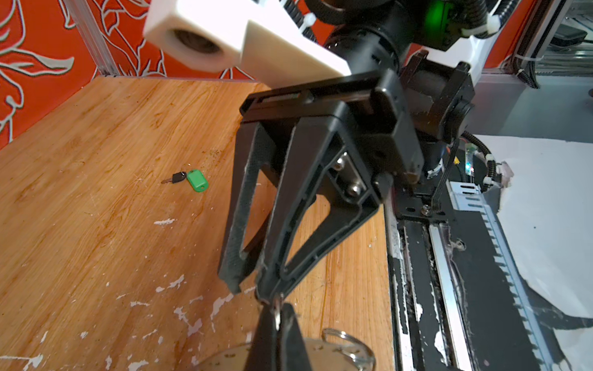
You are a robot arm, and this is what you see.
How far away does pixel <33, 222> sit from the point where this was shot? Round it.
approx. 38 cm

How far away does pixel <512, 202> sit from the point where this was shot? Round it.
approx. 39 cm

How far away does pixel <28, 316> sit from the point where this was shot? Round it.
approx. 30 cm

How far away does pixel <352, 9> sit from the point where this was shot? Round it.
approx. 16 cm

